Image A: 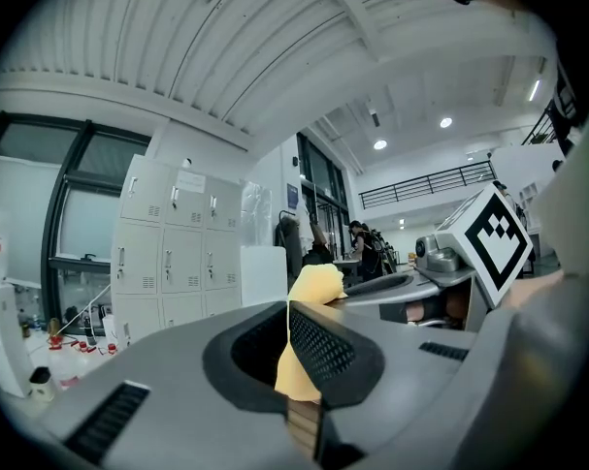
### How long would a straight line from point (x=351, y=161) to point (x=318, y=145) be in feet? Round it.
The segment joining point (x=351, y=161) and point (x=318, y=145) has a length of 7 ft.

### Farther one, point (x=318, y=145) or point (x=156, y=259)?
Between point (x=156, y=259) and point (x=318, y=145), the one that lies farther from the camera is point (x=318, y=145).

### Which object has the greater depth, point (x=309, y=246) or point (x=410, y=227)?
Measured from the camera, the farther of point (x=309, y=246) and point (x=410, y=227) is point (x=410, y=227).

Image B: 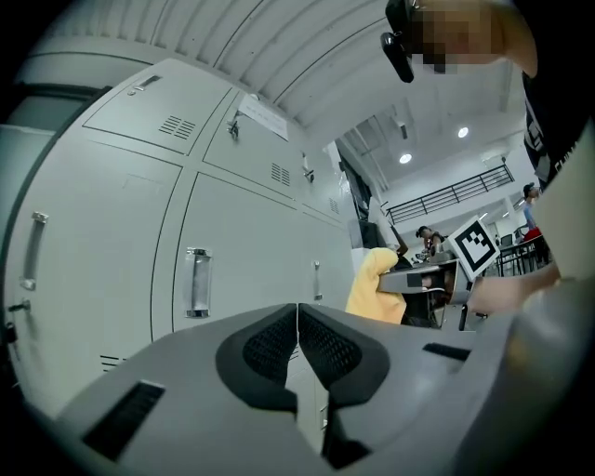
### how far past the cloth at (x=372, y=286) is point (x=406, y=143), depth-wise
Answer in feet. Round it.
The difference in camera distance, point (x=406, y=143) minus the cloth at (x=372, y=286), is 12 ft.

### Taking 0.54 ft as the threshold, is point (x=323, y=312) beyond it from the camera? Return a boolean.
false

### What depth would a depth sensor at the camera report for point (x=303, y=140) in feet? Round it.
Seen from the camera, point (x=303, y=140) lies at a depth of 2 ft.

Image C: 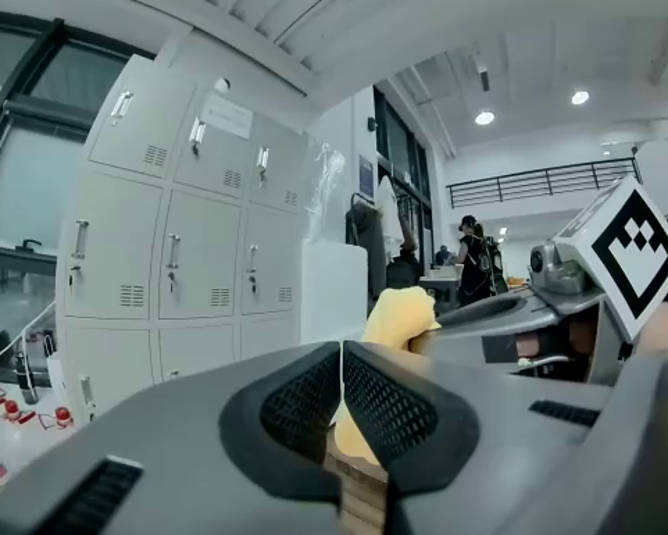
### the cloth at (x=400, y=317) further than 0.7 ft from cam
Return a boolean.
false

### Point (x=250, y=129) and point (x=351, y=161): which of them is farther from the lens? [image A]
As for point (x=250, y=129) and point (x=351, y=161), the farther away is point (x=351, y=161).

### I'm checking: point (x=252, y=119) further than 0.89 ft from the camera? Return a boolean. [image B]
true

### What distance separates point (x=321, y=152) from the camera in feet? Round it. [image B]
The estimated depth of point (x=321, y=152) from the camera is 2 ft.

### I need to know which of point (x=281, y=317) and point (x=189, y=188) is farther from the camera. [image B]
In terms of distance to the camera, between point (x=281, y=317) and point (x=189, y=188) the larger belongs to point (x=189, y=188).

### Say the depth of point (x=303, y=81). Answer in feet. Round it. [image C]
Measured from the camera, point (x=303, y=81) is 5 ft away.

